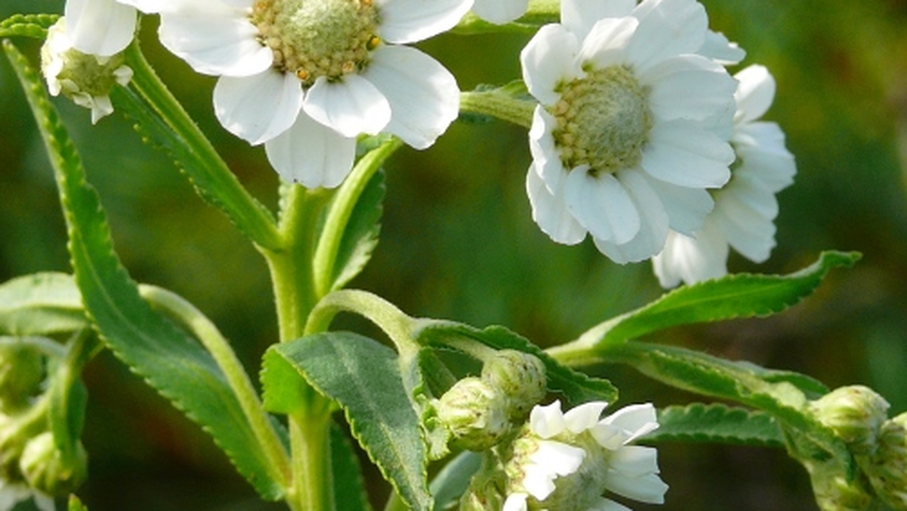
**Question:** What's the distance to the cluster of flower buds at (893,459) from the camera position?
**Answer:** 12.3 cm.

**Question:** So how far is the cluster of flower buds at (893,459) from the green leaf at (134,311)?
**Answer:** 3.7 cm.

